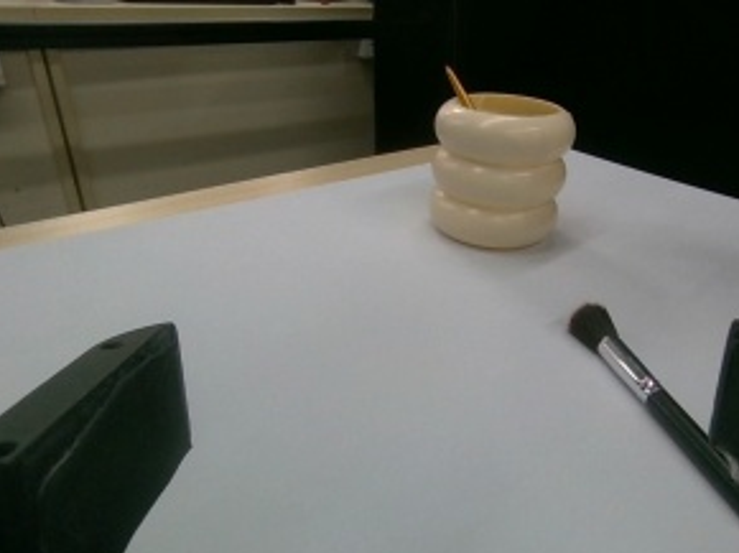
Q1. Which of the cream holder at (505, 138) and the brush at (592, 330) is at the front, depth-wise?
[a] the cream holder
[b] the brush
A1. b

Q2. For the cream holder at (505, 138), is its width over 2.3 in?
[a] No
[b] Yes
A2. b

